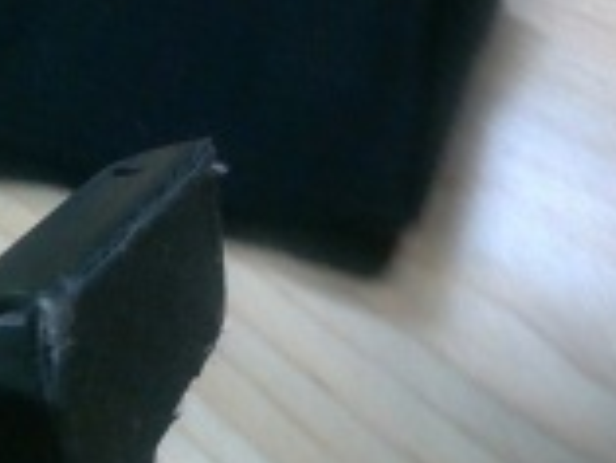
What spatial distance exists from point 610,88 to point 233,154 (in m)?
0.074

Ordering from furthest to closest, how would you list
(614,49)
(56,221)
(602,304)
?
(614,49), (602,304), (56,221)

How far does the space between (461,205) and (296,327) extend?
3.7cm

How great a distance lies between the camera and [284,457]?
14.8cm

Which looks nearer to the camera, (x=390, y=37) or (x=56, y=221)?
(x=56, y=221)

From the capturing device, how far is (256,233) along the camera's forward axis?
0.167m

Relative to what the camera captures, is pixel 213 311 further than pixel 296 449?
No

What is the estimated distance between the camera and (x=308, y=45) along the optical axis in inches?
6.51

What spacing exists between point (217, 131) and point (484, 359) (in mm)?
66

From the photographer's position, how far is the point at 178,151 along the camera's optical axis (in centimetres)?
9.6

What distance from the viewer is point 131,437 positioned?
82 millimetres

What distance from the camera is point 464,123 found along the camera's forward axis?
0.165 meters

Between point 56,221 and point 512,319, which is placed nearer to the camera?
point 56,221

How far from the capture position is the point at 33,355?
70 mm

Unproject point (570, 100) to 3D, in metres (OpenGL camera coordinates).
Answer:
(0.052, 0.026, -0.161)

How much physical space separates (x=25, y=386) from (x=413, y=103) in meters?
0.093

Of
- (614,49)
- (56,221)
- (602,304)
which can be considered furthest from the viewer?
(614,49)

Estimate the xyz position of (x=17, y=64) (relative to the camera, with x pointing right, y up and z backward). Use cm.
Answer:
(-5.8, 3.4, -18.4)

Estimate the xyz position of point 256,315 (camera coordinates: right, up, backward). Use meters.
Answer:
(-0.008, -0.015, -0.160)

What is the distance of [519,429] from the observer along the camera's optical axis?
5.42 inches

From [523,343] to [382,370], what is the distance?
0.081ft

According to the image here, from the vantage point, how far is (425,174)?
14.8 cm

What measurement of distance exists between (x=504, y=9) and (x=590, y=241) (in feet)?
0.186
